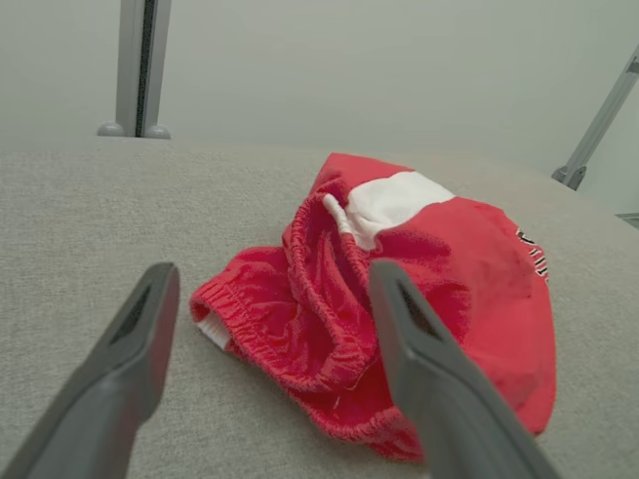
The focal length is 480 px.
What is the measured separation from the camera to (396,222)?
231 mm

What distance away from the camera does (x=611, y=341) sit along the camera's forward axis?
13.42 inches

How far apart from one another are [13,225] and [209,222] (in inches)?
4.56

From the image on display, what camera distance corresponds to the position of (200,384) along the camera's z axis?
21.0 cm

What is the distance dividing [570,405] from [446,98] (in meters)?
0.808

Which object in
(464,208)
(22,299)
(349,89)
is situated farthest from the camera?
(349,89)

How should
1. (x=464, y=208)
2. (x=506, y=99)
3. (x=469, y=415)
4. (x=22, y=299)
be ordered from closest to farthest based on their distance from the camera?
(x=469, y=415) < (x=22, y=299) < (x=464, y=208) < (x=506, y=99)

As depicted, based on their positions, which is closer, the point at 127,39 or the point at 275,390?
the point at 275,390

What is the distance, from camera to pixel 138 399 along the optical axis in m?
0.077

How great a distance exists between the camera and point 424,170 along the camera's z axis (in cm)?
53.2

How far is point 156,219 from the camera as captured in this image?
0.992 feet

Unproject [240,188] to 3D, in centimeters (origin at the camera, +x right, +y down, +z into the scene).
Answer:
(-6.2, -4.0, 37.1)

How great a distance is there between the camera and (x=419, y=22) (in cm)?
85.2

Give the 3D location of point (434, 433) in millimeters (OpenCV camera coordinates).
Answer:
(18, 30, 76)

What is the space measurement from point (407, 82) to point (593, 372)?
2.362 feet

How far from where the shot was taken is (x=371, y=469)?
8.10 inches

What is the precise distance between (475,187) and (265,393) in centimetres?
38.4

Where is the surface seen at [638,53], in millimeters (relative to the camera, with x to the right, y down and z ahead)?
(728, -426, 1119)

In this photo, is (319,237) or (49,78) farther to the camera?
(49,78)

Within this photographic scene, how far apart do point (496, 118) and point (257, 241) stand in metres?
0.915

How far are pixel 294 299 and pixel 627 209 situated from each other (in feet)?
4.583

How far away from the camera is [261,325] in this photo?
22.2cm
